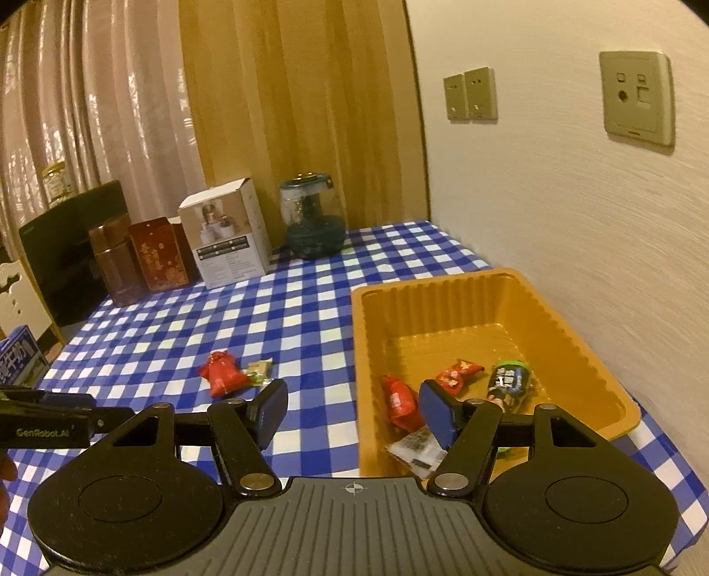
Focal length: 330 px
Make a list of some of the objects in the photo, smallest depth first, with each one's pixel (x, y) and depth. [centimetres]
1. red snack packet: [404, 413], 26.4 cm
2. red snack packet: [452, 380], 32.0 cm
3. red snack packet: [222, 371], 37.0 cm
4. small yellow packet: [258, 371], 38.5 cm
5. yellow plastic bin: [411, 332], 41.3 cm
6. white product box: [223, 225], 58.6 cm
7. brown metal canister: [116, 258], 59.1 cm
8. glass jar: [311, 210], 61.8 cm

